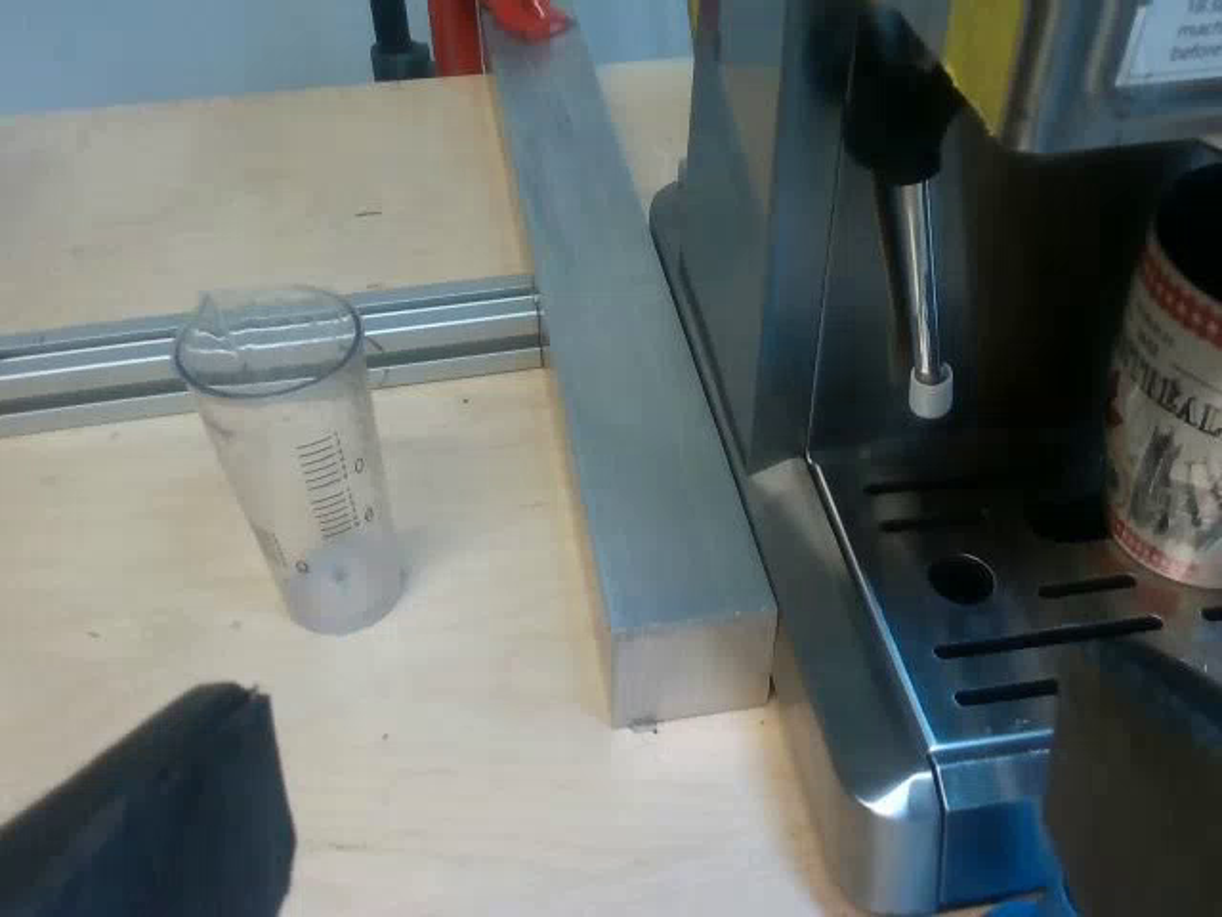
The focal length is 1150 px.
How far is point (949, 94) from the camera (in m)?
0.28
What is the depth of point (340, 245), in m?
0.57
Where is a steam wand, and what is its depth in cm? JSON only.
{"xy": [923, 287], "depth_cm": 32.9}
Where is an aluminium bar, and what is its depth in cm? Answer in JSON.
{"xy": [611, 383], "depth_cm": 40.2}
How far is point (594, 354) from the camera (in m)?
0.41
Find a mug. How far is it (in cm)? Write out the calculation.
Position in the image: (1175, 449)
Edge pixels: (1164, 193), (1164, 577)
Size in pixels = 577 − 193 = 384 px
Real size ≈ 10.7 cm
Distance from the camera = focal length × real size ÷ size in pixels = 1150 × 10.7 ÷ 384 = 32.0 cm
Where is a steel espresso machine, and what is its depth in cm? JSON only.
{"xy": [764, 230], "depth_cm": 32.8}
